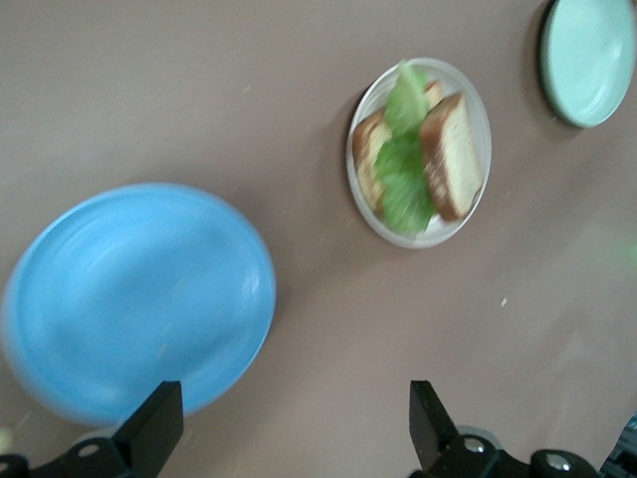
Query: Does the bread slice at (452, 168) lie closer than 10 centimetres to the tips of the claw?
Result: No
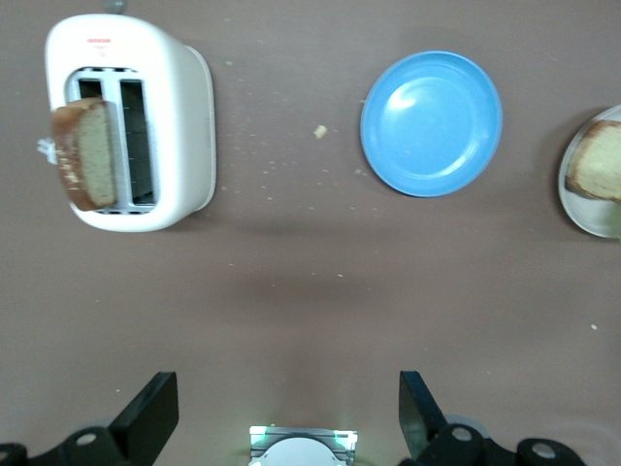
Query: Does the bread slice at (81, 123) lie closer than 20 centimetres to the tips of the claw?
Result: No
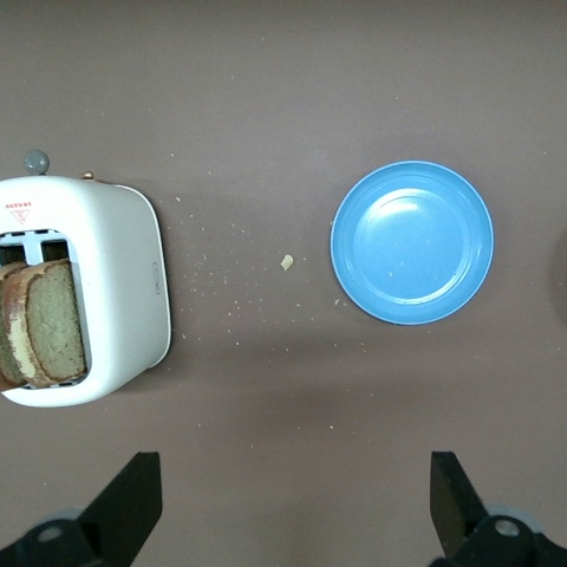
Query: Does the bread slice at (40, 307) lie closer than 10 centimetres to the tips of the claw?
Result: No
